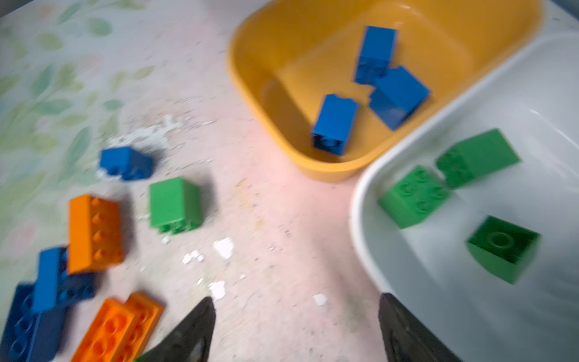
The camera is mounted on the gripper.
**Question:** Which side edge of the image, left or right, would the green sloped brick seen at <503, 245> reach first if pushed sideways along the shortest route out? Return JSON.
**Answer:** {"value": "right"}

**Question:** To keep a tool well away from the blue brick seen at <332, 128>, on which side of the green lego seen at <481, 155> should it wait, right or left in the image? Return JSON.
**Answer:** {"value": "right"}

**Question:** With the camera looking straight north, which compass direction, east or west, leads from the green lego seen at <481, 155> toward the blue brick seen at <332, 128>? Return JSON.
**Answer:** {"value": "west"}

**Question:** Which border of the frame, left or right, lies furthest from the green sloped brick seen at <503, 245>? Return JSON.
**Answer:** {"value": "left"}

